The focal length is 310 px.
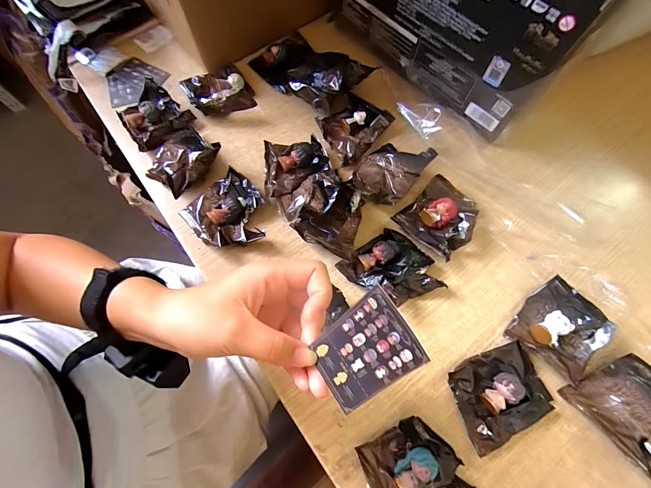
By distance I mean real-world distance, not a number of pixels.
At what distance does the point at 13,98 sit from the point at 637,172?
2.126 metres

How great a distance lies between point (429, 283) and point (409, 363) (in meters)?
0.194

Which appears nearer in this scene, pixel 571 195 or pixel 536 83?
pixel 536 83

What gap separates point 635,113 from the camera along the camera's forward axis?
16.94 inches

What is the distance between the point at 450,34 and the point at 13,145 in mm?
2031

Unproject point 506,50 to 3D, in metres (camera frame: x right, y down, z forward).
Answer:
(0.186, -0.200, 0.319)

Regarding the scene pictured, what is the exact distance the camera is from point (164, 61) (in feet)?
1.586

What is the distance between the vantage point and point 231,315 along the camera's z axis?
7.27 inches

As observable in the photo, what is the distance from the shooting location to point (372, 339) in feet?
0.562

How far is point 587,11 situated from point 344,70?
230mm

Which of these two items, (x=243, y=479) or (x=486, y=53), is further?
(x=243, y=479)

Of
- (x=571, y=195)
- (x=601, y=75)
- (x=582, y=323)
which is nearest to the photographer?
(x=582, y=323)

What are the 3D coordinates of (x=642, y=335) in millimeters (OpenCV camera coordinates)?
(336, 97, 329)

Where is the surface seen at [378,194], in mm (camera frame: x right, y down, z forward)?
(64, -60, 375)

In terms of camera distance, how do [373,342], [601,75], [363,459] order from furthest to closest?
1. [601,75]
2. [363,459]
3. [373,342]

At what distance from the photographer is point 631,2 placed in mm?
352

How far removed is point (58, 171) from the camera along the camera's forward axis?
1.587 m

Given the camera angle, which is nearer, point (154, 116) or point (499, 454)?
point (499, 454)

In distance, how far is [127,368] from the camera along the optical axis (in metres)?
0.244

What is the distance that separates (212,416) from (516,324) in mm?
389

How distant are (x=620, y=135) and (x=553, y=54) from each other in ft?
0.738

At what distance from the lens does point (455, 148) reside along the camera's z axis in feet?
1.327

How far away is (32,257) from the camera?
26.2cm
